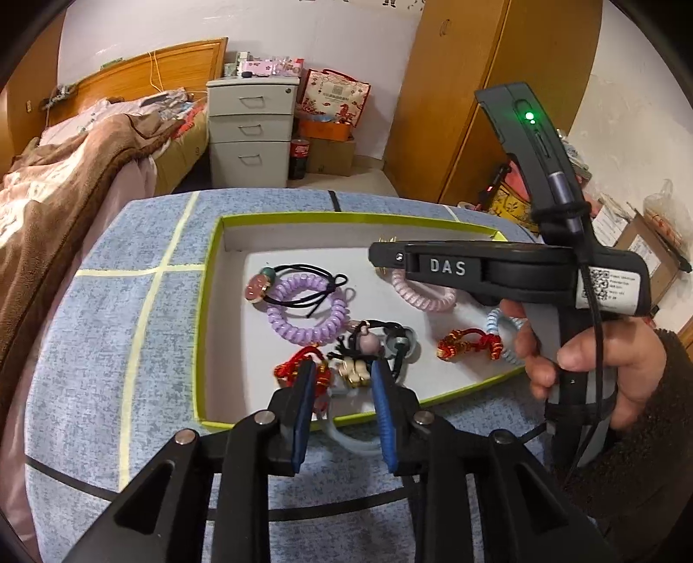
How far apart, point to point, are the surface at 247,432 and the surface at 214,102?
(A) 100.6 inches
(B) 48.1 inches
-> B
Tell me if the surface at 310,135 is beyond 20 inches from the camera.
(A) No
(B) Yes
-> B
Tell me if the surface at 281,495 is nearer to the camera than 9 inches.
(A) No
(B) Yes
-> B
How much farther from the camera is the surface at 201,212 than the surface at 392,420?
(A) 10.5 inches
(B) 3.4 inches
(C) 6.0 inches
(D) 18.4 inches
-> C
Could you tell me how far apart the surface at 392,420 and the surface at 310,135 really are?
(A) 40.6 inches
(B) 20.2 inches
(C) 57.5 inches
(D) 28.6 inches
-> C
